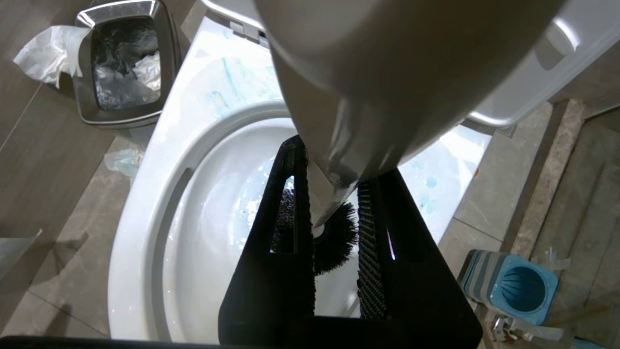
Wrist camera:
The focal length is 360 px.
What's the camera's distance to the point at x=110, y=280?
42.9 centimeters.

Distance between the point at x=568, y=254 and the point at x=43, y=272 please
121.6 centimeters.

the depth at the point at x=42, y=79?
58.5 centimeters.

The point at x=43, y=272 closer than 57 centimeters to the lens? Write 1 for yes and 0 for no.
0

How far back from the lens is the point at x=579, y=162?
83.8 centimeters.

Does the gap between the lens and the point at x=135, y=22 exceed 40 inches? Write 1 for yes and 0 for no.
0

